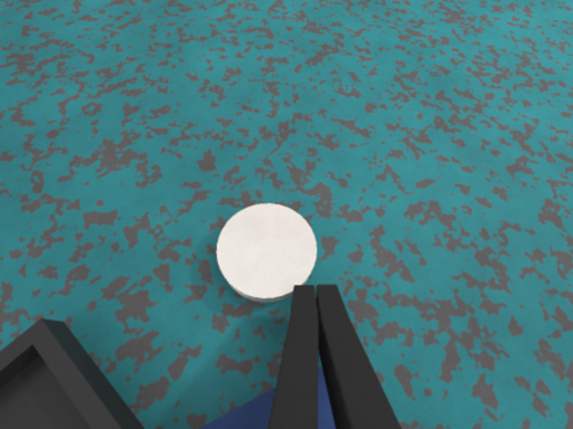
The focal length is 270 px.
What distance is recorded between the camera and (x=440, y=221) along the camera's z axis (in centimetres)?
17.3

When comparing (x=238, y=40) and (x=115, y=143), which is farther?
(x=238, y=40)

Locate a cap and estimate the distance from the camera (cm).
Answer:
(266, 251), 14.4 cm

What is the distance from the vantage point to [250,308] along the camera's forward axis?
0.470 feet

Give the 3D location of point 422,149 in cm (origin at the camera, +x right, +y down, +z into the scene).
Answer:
(10.1, -4.9, 20.0)

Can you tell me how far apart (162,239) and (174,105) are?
0.364 feet

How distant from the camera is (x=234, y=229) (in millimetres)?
149

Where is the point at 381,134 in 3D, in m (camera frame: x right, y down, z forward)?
(0.072, -0.061, 0.205)

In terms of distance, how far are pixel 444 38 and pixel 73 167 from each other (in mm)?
341

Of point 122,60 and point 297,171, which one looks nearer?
point 297,171

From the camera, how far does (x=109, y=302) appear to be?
141mm

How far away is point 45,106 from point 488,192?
1.065 ft

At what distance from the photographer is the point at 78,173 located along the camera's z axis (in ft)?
0.57

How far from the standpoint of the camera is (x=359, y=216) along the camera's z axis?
17.2 centimetres

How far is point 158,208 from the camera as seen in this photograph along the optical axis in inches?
6.58

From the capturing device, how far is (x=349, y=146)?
19.7cm

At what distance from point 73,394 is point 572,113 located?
382mm

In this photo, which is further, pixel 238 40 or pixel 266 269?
pixel 238 40
